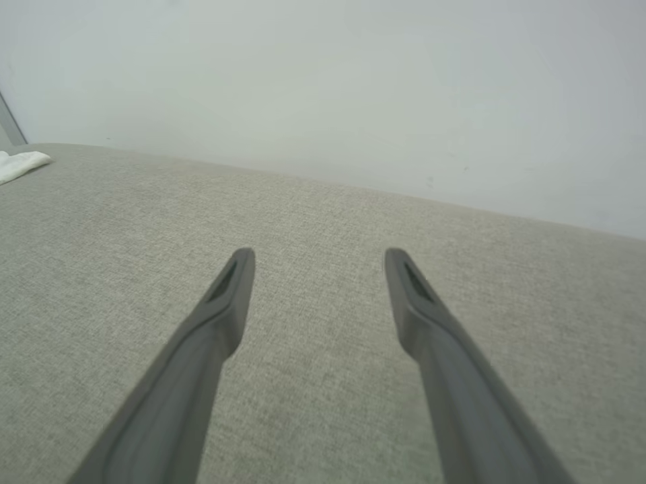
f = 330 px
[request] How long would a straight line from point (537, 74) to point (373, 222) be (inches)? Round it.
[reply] My estimate is 10in.
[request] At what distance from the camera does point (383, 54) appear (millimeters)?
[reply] 380mm, roughly.
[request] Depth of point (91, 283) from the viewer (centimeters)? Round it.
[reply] The camera is 20cm from point (91, 283).
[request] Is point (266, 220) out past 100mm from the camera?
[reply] Yes
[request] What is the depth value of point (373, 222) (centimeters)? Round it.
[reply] It's about 26cm away.
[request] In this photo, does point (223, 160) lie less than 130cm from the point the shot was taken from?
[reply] Yes
